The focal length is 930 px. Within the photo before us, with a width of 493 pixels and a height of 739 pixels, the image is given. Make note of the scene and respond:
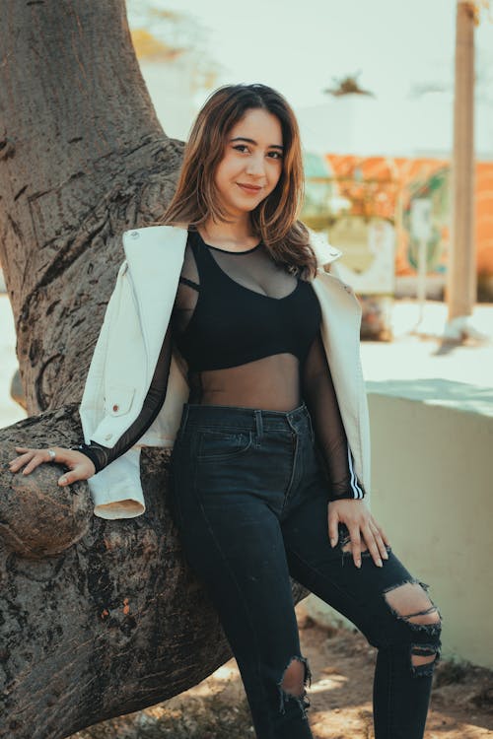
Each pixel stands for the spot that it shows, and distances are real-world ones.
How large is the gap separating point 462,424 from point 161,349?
1.68 meters

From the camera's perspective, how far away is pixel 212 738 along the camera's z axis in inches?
136

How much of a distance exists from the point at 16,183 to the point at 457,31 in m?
11.2

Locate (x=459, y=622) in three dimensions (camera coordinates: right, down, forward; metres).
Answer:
(0.89, 1.05, 3.85)

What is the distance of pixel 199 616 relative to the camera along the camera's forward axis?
2553mm

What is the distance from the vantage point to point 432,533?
12.9 ft

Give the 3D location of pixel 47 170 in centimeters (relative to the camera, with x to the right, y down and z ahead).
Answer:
(-78, -78, 365)

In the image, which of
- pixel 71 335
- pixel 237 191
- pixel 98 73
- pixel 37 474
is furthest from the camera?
pixel 98 73

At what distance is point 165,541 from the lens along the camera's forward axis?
245 cm

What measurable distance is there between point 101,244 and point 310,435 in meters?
1.25

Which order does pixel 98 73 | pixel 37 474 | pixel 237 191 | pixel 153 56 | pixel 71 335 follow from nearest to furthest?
pixel 37 474 < pixel 237 191 < pixel 71 335 < pixel 98 73 < pixel 153 56

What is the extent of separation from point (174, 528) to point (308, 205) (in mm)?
12266

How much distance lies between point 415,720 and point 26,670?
3.21ft

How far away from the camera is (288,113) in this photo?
2.67 m

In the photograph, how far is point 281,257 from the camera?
2.71m

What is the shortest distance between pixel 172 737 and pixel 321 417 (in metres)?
1.54

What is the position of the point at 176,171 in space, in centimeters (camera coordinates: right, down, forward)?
(-26, -74, 346)

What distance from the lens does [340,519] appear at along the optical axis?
2551 millimetres

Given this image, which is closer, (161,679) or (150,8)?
(161,679)

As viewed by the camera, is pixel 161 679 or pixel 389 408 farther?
pixel 389 408

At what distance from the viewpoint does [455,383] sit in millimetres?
4441

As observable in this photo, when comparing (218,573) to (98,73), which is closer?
(218,573)

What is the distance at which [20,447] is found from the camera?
2219 millimetres
